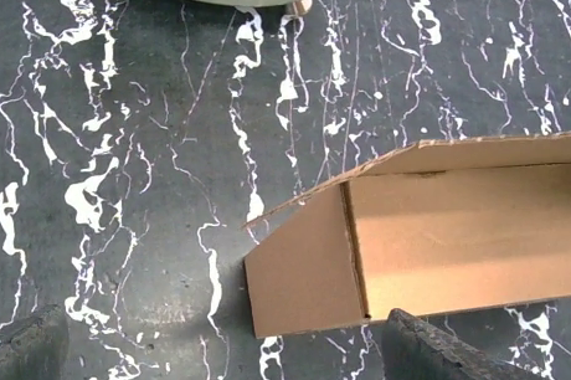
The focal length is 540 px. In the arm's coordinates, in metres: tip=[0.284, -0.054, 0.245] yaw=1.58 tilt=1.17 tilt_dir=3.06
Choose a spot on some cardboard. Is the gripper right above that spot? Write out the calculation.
Cardboard: at (467, 224)
Spot straight below the gripper: (163, 372)
Error right in the image ≈ 0.112 m
Error up in the image ≈ 0.050 m
Image right, in the arm's axes = (cos(yaw), sin(yaw)) = (cos(1.58), sin(1.58)) = (-0.009, 1.000)
Image up, in the arm's axes = (-sin(yaw), cos(yaw)) = (-1.000, -0.009)
Move = error right × image right + error up × image up = 0.112 × (-0.009, 1.000) + 0.050 × (-1.000, -0.009) = (-0.051, 0.112) m
Goal = tip + move = (0.284, -0.054) + (-0.051, 0.112) = (0.233, 0.058) m
Length of the move = √((-0.051)² + 0.112²) = 0.123 m
Lined up (within 0.02 m)? 0.123 ≥ 0.02, so no
